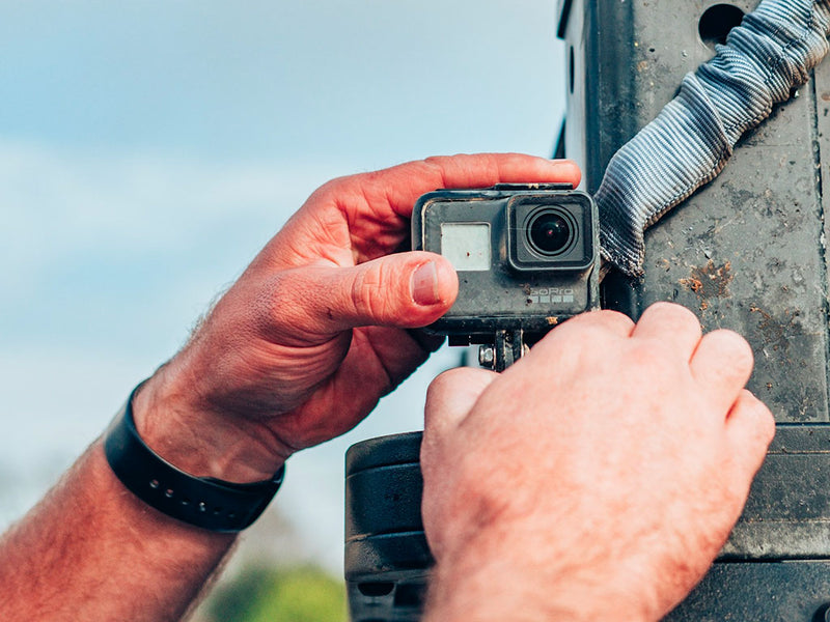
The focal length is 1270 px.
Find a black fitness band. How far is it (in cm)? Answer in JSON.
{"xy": [181, 484], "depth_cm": 49.6}
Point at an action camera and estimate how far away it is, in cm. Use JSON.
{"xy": [512, 258], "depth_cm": 40.2}
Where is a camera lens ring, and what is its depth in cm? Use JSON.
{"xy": [550, 231], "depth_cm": 40.0}
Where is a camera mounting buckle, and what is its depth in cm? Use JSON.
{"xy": [503, 349], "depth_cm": 39.7}
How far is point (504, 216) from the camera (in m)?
0.40
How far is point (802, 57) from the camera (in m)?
0.39
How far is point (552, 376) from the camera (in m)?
0.33
